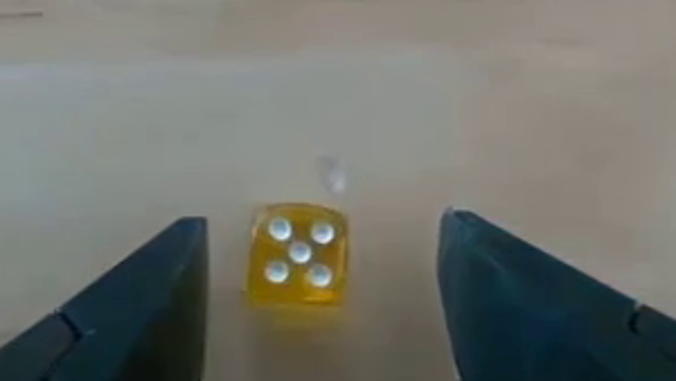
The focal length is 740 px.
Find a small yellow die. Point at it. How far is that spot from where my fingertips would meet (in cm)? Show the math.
Where the fingertips would meet: at (340, 257), depth ≈ 10.9 cm
Small yellow die: at (300, 228), depth ≈ 11.1 cm
Forward = object depth - fingertip depth = 11.1 - 10.9 = 0.2 cm
Right of the fingertips ≈ -0.6 cm
Down from the fingertips ≈ -0.4 cm
Total distance = sqrt(forward^2 + right^2 + down^2) = sqrt(0.2^2 + (-0.6)^2 + (-0.4)^2) = 0.7 cm
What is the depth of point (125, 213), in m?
0.119
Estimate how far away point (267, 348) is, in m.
0.113
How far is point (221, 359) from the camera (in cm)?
11.2
